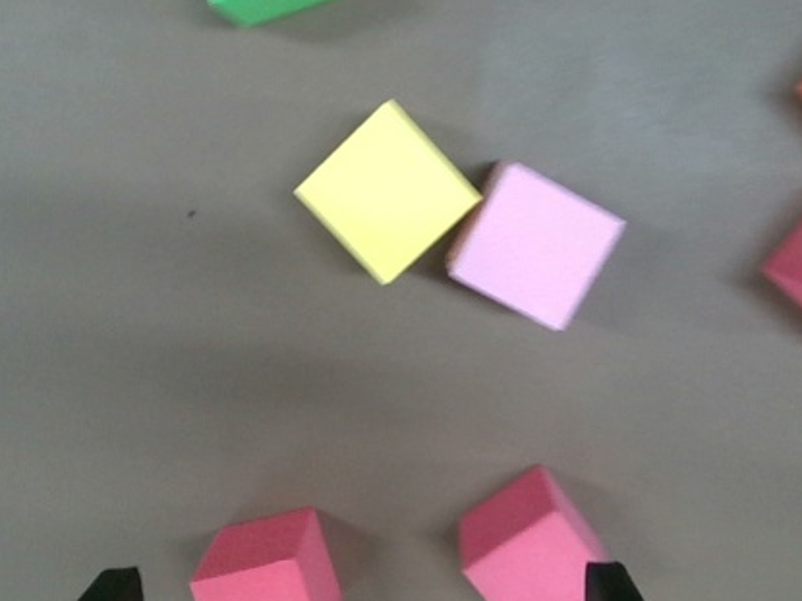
Cropping away the lower part of the picture bit by bit, which of the yellow block at column 385, row 192 or the pink block at column 265, row 588 is the last to remain?

the yellow block

Suppose the photo is turned upside down. Does the yellow block at column 385, row 192 end up nearer the top than the pink block at column 265, row 588?

no

If the goal is to get the pink block at column 265, row 588 farther from the photo's vertical midline, should I tap its left or right side?

right

